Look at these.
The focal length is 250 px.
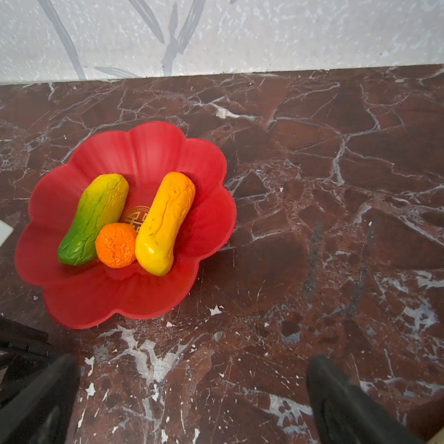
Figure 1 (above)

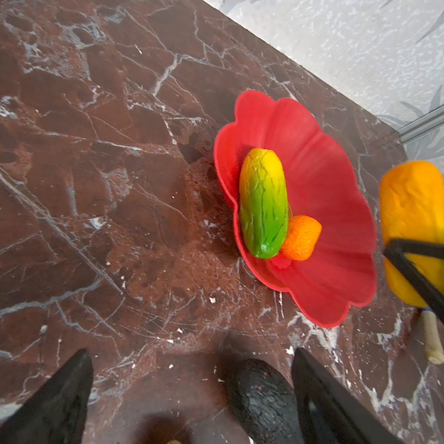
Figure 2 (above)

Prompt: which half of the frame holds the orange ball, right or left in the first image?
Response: left

